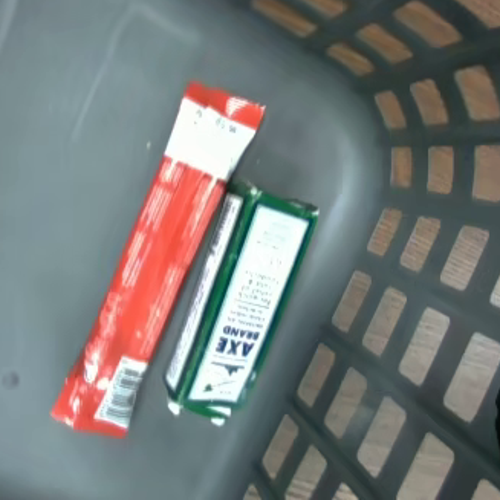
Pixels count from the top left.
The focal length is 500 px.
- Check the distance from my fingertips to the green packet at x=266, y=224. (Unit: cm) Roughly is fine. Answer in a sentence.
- I estimate 11 cm.
